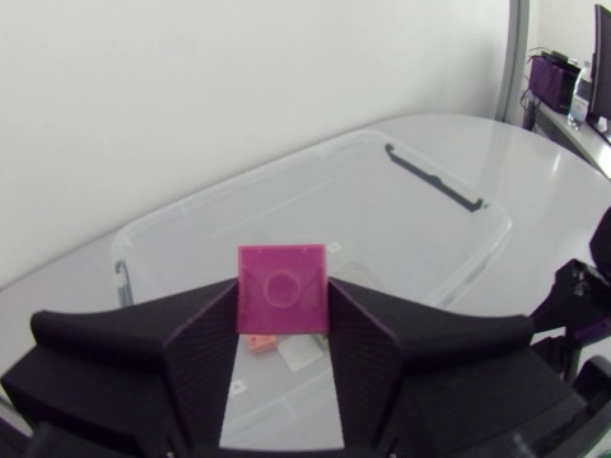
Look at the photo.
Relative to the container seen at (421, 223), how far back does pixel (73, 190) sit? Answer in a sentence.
Taking the container seen at (421, 223) as the reference, pixel (73, 190) is farther away by 91 millimetres.
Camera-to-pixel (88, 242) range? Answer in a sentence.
Pixel (88, 242) sits 451 millimetres from the camera.
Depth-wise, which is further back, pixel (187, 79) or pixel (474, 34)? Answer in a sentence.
From the camera's viewpoint, the farther of pixel (187, 79) and pixel (474, 34) is pixel (474, 34).
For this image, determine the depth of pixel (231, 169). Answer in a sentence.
Relative to the camera, pixel (231, 169) sits at a depth of 562 millimetres.
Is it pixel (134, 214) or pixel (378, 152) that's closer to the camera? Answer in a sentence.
Comparing pixel (134, 214) and pixel (378, 152), the smaller distance from the camera belongs to pixel (378, 152).
